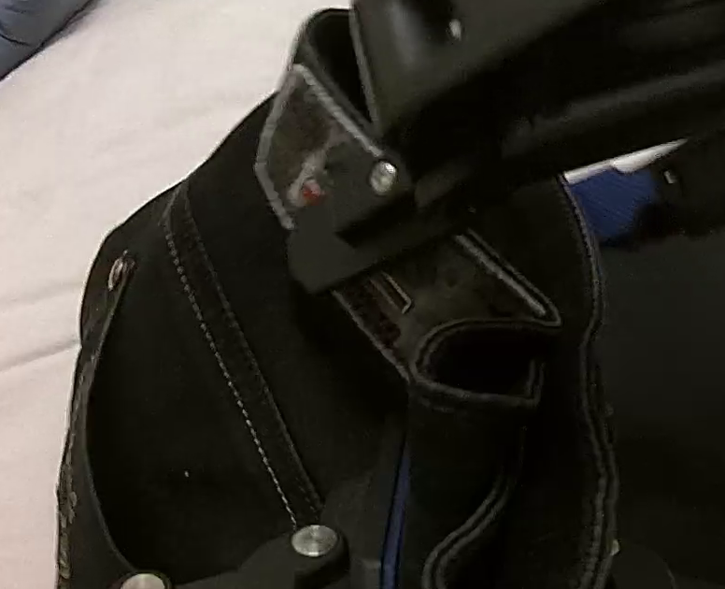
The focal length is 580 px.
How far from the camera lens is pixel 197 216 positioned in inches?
6.45

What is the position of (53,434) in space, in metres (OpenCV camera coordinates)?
(-0.144, 0.063, 0.233)

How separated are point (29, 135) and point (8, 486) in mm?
408

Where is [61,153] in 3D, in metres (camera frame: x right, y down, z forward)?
(-0.264, -0.116, 0.441)

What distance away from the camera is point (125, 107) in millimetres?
477

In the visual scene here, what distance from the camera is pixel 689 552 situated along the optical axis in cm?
14.0

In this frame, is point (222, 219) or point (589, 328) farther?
point (222, 219)

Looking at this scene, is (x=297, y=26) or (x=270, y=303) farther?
(x=297, y=26)

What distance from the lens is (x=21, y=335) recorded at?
0.285 metres

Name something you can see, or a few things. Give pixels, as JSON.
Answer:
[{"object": "bunched waistband", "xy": [518, 461]}]

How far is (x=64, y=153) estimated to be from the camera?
0.439 m

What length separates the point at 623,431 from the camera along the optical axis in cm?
17.1

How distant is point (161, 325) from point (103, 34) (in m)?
0.733

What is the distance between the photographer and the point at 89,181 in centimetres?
39.1

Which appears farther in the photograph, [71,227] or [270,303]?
[71,227]

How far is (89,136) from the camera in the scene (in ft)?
1.481

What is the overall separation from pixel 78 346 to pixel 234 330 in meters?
0.168

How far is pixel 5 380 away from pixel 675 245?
33.3 cm
